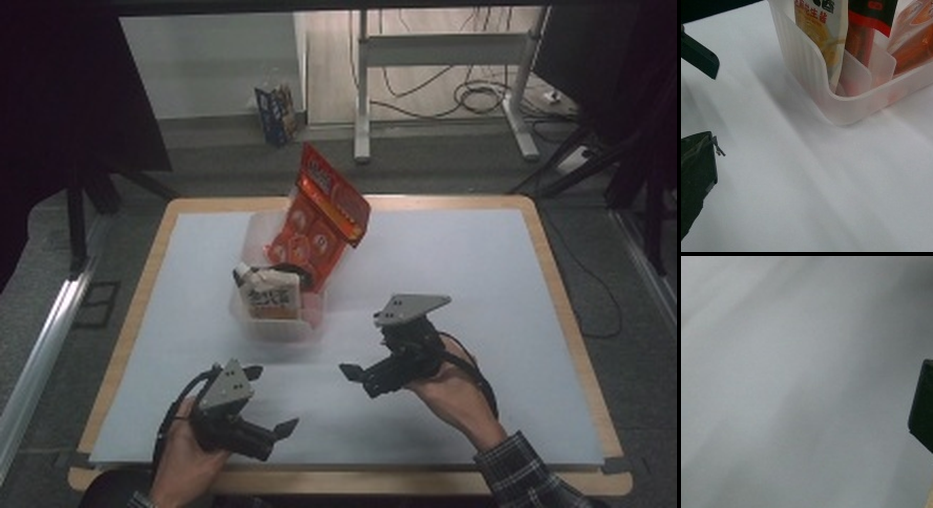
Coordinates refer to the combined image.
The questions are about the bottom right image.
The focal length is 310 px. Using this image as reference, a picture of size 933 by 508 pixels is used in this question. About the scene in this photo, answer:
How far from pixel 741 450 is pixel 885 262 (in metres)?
0.188

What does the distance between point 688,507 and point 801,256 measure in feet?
0.633

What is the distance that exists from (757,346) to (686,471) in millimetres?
82

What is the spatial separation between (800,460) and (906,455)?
5.2 cm

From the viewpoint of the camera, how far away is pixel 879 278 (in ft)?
0.787

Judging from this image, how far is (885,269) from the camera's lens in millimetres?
247

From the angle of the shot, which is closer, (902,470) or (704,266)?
(902,470)

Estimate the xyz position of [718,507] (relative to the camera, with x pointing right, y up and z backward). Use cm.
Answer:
(-3.7, -5.3, -12.7)

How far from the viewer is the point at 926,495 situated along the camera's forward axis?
0.153 metres

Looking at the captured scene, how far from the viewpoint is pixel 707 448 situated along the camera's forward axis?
0.139 m

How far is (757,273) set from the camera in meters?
0.217

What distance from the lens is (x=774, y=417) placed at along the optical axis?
157mm

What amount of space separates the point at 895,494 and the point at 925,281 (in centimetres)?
16.5

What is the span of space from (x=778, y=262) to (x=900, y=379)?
12.0 cm

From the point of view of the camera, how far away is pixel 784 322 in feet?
0.642

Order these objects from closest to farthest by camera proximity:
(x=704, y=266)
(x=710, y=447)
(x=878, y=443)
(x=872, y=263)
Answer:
1. (x=710, y=447)
2. (x=878, y=443)
3. (x=704, y=266)
4. (x=872, y=263)

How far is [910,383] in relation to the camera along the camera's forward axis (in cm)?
18.9

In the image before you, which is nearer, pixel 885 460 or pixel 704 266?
pixel 885 460

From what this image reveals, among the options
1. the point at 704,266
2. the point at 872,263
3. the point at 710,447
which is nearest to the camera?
the point at 710,447

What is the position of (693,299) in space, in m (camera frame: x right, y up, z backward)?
(-0.074, 0.054, -0.191)

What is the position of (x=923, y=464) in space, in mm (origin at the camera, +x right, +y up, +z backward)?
(53, -39, -162)

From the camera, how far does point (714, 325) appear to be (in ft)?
0.598

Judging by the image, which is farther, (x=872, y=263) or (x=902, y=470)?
(x=872, y=263)
